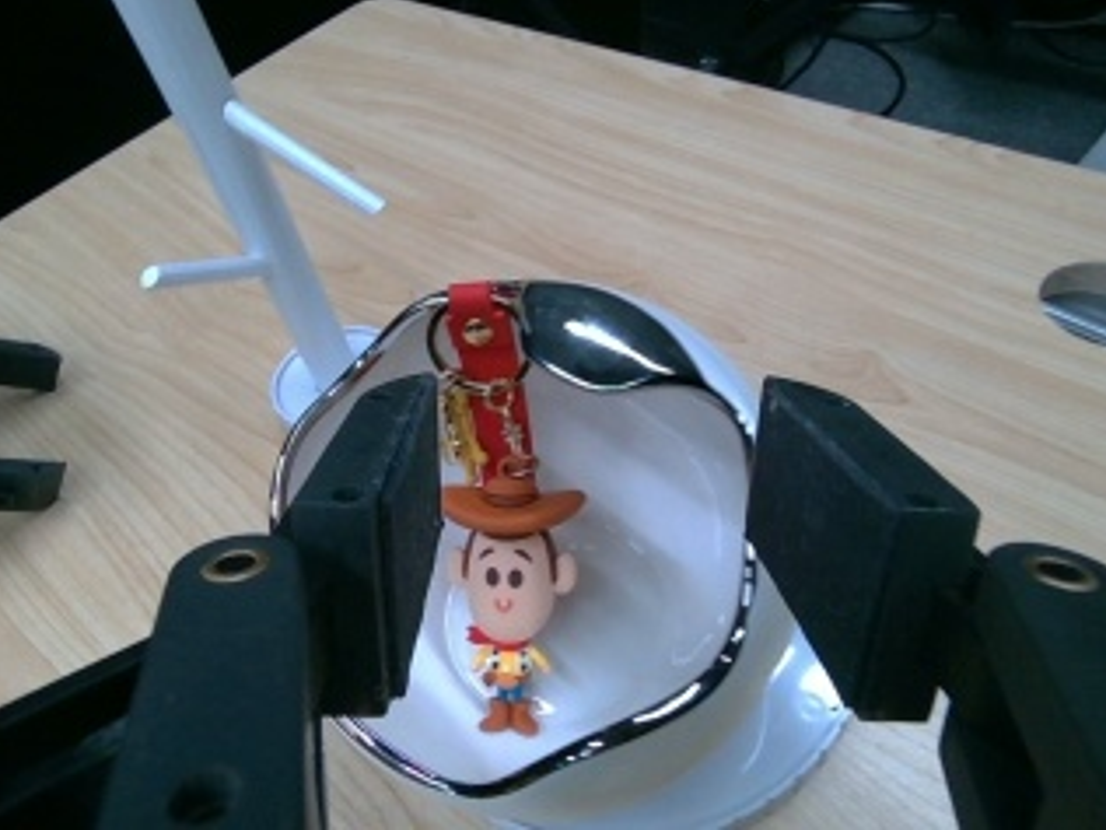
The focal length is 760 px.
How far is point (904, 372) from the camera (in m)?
0.297
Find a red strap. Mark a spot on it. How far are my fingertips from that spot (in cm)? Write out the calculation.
Where the fingertips would meet: at (594, 453), depth ≈ 11.2 cm
Red strap: at (491, 362), depth ≈ 21.2 cm
Ahead = object depth - fingertip depth = 21.2 - 11.2 = 10.0 cm
Right of the fingertips ≈ -2.1 cm
Down from the fingertips ≈ -1.9 cm
Total distance = √(ahead² + right² + down²) = √(10.0² + (-2.1)² + (-1.9)²) = 10.4 cm
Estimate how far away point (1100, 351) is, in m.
0.289
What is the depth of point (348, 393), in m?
0.216
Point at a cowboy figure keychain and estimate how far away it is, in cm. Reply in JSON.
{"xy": [512, 569], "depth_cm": 20.0}
